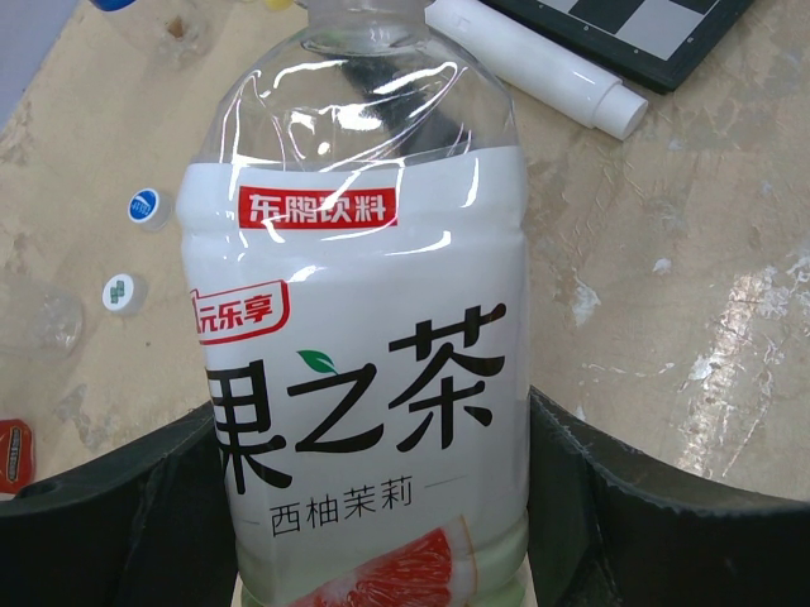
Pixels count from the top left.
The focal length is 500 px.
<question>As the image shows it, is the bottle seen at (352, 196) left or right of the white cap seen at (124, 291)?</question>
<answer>right</answer>
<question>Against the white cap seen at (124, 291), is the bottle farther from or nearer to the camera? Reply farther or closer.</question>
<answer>closer</answer>
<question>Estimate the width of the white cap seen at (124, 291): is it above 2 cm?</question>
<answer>Yes</answer>
